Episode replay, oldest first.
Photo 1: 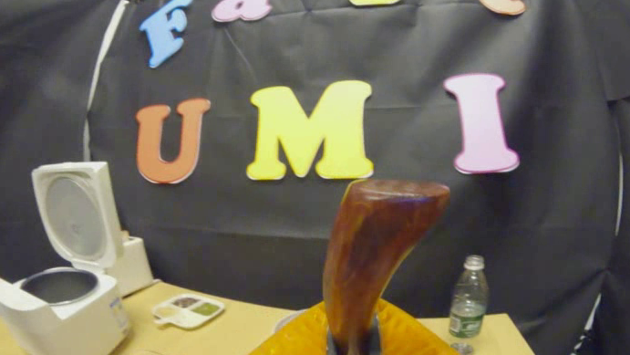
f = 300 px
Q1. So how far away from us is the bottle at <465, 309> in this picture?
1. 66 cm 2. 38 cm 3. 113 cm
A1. 2. 38 cm

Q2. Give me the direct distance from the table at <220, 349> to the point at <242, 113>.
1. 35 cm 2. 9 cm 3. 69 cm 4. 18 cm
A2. 3. 69 cm

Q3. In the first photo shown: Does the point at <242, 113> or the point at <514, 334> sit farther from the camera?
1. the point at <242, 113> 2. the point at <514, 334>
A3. 1. the point at <242, 113>

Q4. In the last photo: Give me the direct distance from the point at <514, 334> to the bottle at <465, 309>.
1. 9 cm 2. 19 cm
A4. 2. 19 cm

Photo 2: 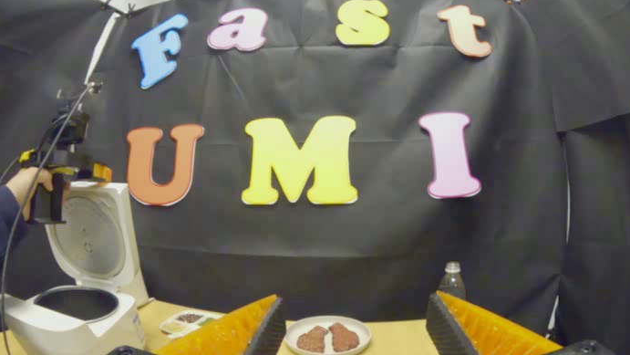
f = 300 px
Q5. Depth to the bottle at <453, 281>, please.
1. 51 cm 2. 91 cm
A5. 1. 51 cm

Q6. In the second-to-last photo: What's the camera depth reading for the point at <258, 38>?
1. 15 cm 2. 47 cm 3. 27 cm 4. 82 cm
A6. 4. 82 cm

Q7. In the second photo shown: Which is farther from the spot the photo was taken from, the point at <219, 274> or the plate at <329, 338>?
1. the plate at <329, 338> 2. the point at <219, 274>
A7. 2. the point at <219, 274>

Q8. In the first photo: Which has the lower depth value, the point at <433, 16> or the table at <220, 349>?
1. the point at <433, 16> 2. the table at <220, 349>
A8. 2. the table at <220, 349>

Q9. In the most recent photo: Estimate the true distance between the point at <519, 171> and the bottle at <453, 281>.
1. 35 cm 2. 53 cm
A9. 2. 53 cm

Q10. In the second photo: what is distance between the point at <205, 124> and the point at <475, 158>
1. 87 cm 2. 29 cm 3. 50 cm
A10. 1. 87 cm

